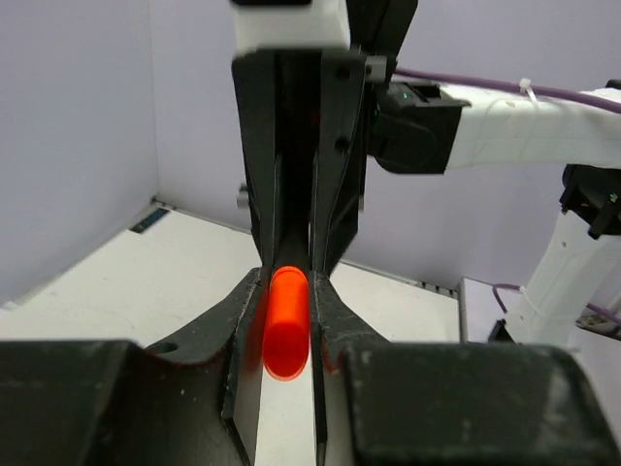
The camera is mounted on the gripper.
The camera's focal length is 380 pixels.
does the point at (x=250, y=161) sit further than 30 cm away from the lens No
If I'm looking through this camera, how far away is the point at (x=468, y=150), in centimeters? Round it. ~30 cm
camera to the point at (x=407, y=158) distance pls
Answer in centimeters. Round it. ~28 cm
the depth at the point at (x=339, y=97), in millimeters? ~173 mm
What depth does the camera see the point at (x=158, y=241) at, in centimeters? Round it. ~74 cm
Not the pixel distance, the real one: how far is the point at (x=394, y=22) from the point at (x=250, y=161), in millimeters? ~147 mm
